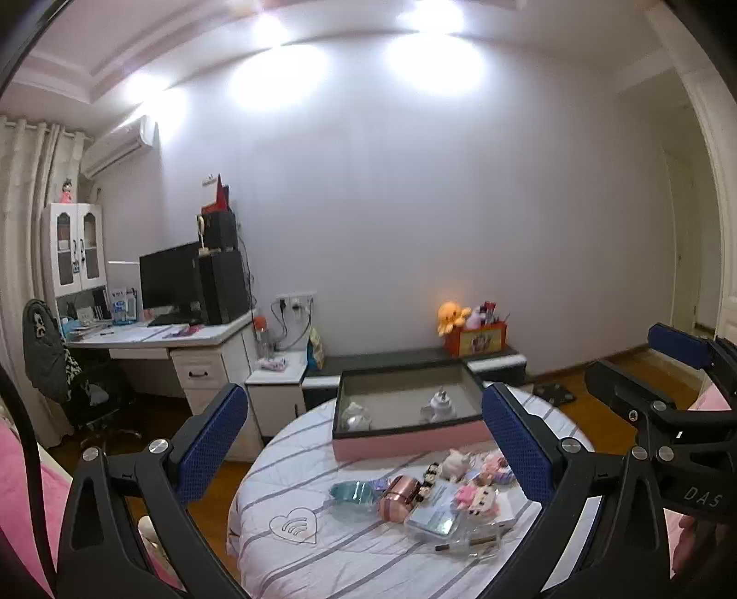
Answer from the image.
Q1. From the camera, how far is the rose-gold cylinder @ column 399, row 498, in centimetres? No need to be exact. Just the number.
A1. 27

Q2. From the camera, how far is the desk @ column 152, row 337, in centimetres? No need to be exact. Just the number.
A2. 117

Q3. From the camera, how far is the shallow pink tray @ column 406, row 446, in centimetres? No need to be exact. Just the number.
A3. 39

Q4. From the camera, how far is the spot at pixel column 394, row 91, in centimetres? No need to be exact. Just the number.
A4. 135

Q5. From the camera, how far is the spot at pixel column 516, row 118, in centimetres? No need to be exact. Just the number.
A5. 136

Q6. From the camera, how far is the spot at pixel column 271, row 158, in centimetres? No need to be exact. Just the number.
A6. 144

